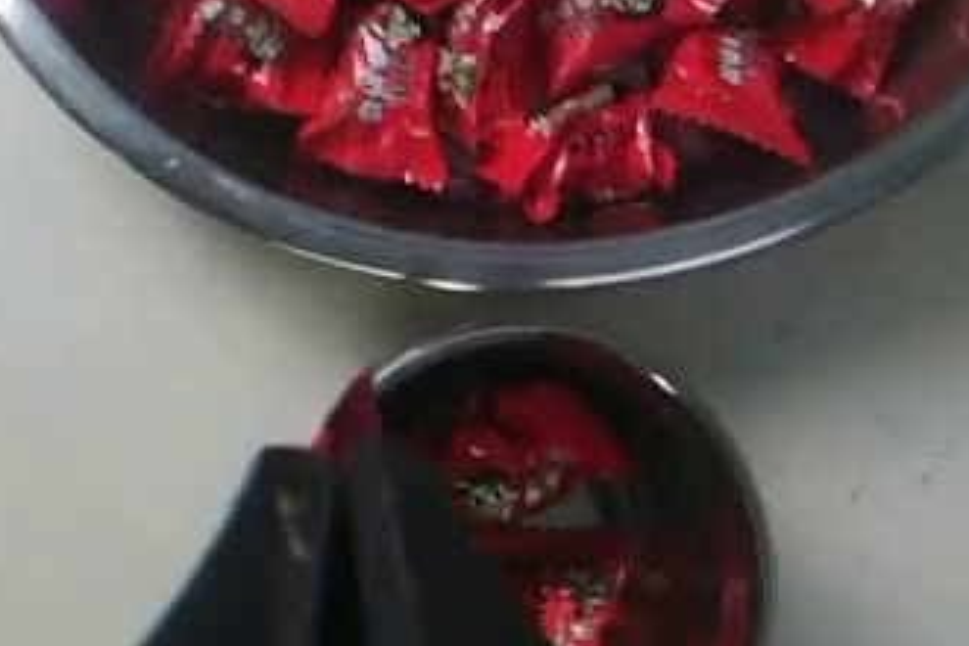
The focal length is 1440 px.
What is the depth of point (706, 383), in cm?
27.5
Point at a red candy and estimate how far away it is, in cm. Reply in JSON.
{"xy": [374, 124], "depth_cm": 27.0}
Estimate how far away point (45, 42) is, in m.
0.258
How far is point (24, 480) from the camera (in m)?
0.280
